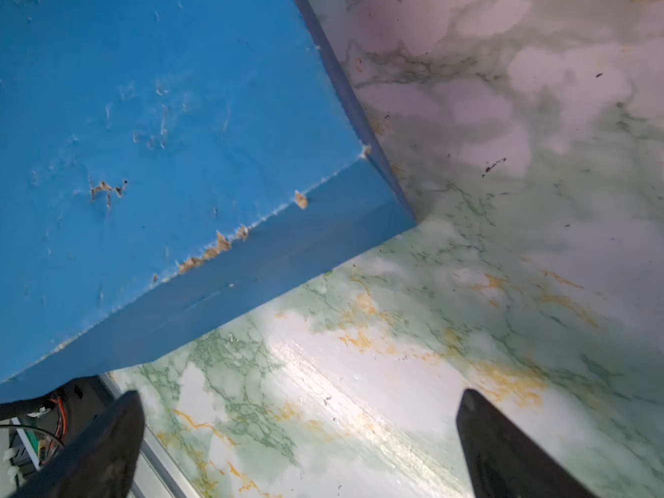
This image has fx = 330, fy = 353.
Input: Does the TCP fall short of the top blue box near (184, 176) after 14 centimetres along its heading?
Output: no
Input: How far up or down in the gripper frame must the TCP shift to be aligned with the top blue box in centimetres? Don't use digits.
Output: up four centimetres
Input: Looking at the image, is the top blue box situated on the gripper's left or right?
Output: left
